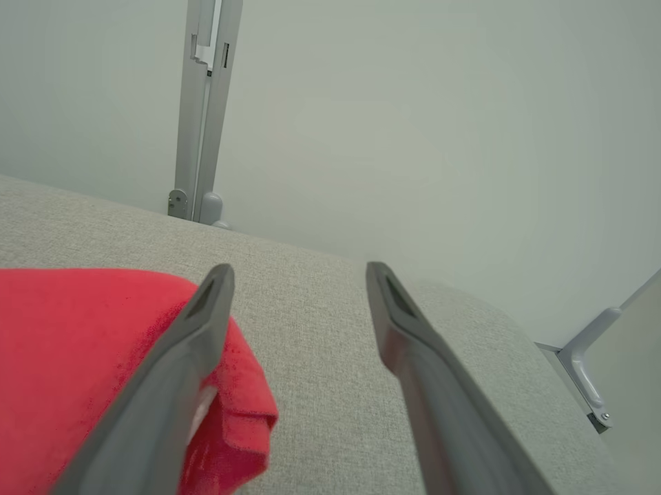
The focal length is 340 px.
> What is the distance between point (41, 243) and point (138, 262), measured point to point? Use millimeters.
It's about 74 millimetres.
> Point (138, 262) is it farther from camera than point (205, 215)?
nope
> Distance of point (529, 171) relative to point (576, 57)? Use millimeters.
Roughly 139 millimetres in a straight line.
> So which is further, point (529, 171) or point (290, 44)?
point (529, 171)
